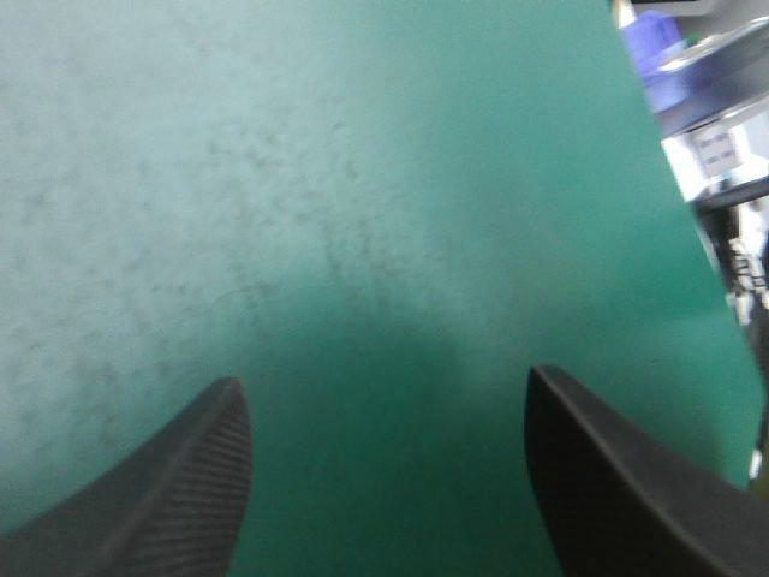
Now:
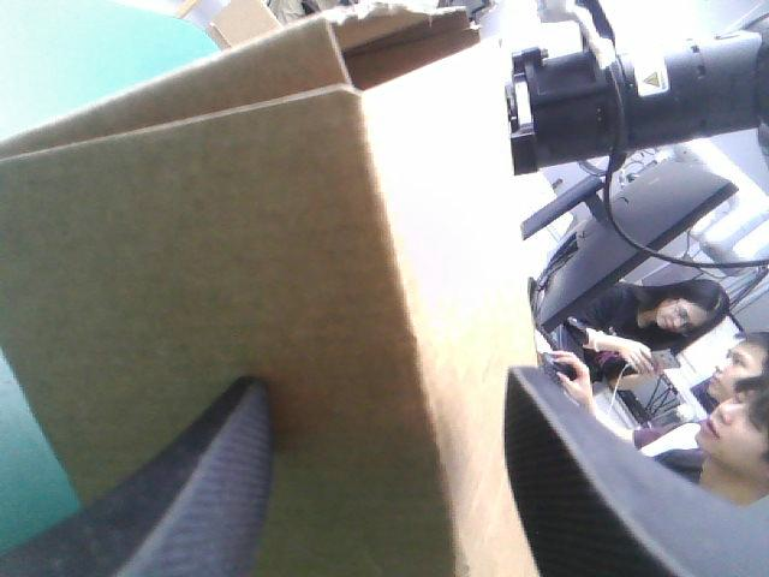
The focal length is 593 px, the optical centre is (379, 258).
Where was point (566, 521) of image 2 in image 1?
on the gripper
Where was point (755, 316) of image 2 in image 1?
out of view
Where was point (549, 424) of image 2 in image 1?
on the gripper
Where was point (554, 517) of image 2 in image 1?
on the gripper
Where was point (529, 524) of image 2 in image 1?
on the gripper
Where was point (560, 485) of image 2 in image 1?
on the gripper
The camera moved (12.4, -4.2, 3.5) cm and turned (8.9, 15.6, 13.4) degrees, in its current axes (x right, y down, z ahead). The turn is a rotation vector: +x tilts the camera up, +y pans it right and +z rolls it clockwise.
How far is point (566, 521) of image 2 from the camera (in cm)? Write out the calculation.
In image 1: it moves with the camera, so can't triangulate
Estimated depth ≈ 8.7 cm
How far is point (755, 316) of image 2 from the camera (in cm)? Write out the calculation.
In image 1: out of view, so can't triangulate
Estimated depth ≈ 281.4 cm
